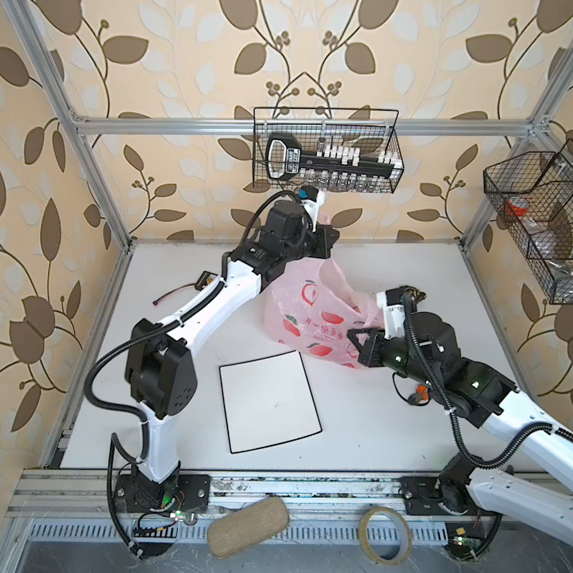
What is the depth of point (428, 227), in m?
1.221
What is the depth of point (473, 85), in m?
0.869
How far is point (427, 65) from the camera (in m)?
0.839
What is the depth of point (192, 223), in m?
1.209
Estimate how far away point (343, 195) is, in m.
1.147
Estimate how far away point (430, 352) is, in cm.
54.0
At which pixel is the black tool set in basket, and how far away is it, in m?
(326, 167), 0.867 m
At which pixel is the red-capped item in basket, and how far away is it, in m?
(517, 209), 0.904 m
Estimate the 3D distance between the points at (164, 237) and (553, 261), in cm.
110.4
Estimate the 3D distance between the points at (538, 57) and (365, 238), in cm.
63.9
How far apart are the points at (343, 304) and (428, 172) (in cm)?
54.5
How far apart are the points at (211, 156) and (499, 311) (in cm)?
98.3
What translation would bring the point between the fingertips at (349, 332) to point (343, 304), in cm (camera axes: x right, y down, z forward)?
-0.2, -5.3, 5.4
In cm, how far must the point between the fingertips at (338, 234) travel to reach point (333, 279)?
11.0
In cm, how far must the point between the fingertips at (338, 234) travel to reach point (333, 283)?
11.9
